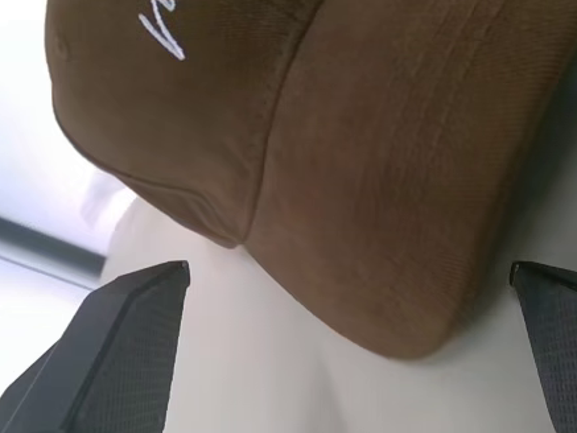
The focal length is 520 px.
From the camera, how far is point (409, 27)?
4.35 inches

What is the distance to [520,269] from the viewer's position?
3.72 inches

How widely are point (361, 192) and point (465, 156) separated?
26mm

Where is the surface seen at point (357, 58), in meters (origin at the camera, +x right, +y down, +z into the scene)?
(0.016, -0.036, 0.120)

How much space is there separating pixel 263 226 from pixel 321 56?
0.197 ft

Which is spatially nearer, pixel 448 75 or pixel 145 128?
pixel 448 75

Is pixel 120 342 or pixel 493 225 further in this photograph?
pixel 493 225

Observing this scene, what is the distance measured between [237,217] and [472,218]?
104 mm

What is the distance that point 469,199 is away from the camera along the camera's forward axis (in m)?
0.10

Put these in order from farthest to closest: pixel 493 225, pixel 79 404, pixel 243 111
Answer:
pixel 243 111 → pixel 493 225 → pixel 79 404

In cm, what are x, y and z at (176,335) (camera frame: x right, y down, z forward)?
(-2.1, 2.2, 9.7)

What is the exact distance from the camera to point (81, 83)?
178mm

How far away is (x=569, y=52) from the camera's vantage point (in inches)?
3.65

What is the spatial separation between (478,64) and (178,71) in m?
0.09

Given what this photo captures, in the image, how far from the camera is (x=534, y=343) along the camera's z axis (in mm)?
91

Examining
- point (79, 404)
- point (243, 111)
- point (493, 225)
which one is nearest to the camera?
point (79, 404)

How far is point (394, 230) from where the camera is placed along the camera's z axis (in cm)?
11.1

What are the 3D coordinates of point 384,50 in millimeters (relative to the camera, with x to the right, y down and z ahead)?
(21, -36, 114)

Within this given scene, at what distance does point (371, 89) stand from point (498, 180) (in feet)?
0.12

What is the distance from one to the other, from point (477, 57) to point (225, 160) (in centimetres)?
8.7

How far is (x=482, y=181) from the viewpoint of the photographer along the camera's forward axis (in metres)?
0.10

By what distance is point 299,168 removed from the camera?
0.451 ft

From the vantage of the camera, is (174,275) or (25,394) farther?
(174,275)
